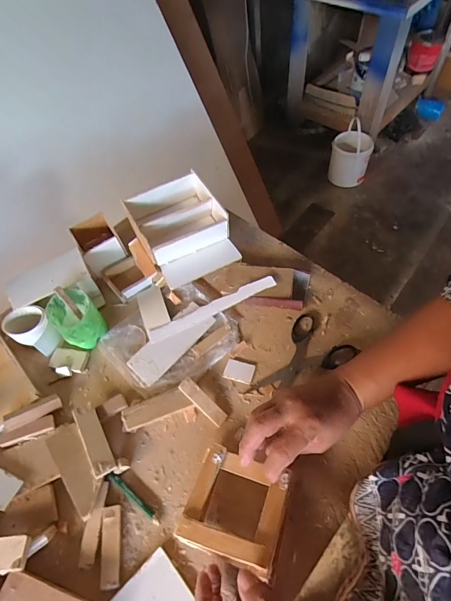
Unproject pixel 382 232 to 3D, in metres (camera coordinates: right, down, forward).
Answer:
(0.766, -0.333, 1.695)

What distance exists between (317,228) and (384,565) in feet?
5.276

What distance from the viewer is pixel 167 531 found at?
0.365 m

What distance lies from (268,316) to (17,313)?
13.71 inches

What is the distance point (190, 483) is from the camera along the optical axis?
1.282 feet

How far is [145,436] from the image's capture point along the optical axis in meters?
0.420

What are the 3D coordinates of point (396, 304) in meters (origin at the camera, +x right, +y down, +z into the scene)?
(0.706, 0.016, 1.430)

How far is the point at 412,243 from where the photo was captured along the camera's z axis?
1.658 m

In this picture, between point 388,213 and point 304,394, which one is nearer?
point 304,394

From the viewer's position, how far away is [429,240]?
1.662 meters

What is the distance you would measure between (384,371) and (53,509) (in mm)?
387

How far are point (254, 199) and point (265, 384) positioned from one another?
53.43 inches

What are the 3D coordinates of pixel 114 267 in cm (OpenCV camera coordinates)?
(-18.0, -5.3, 56.0)

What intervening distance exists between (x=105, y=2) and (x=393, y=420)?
128.1 cm

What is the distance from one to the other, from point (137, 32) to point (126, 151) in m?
0.443

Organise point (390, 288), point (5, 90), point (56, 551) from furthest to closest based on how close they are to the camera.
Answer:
1. point (390, 288)
2. point (5, 90)
3. point (56, 551)

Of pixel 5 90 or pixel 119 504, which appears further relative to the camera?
pixel 5 90

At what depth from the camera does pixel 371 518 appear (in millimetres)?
328

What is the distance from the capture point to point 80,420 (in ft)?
1.362

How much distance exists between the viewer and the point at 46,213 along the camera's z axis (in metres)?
0.964

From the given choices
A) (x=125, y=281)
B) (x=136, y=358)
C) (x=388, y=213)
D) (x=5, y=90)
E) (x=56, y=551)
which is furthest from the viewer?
(x=388, y=213)

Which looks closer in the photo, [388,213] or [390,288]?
[390,288]

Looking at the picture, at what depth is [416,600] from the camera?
0.264 metres
